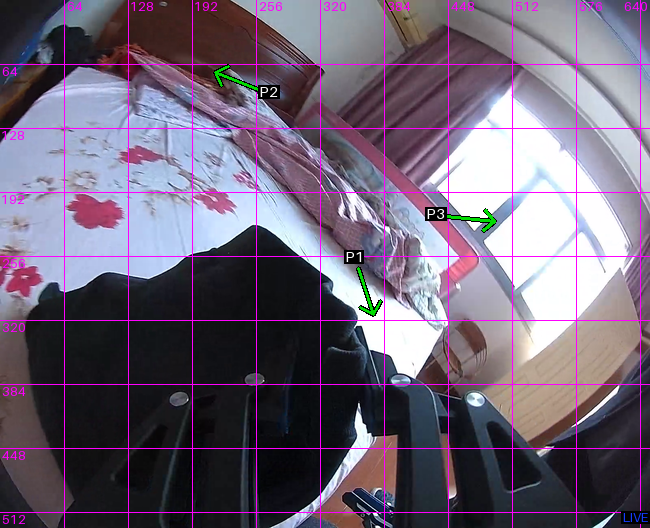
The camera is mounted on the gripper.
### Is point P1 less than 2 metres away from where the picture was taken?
yes

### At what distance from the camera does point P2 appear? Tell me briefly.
About 1.01 metres.

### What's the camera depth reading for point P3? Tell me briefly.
Looks like 1.70 metres.

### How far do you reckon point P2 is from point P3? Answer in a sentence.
They're about 2.28 metres apart.

